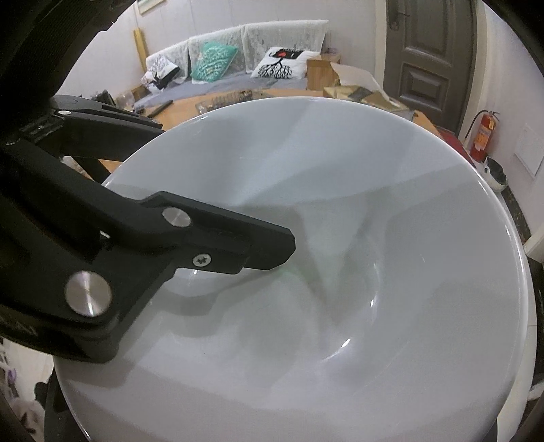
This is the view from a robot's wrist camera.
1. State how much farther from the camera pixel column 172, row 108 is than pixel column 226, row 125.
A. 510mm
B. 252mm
A.
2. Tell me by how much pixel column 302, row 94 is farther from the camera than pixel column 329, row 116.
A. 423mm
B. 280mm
A.
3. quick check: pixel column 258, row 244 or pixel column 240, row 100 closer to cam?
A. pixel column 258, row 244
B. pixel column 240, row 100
A.
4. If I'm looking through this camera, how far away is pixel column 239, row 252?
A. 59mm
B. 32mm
A.
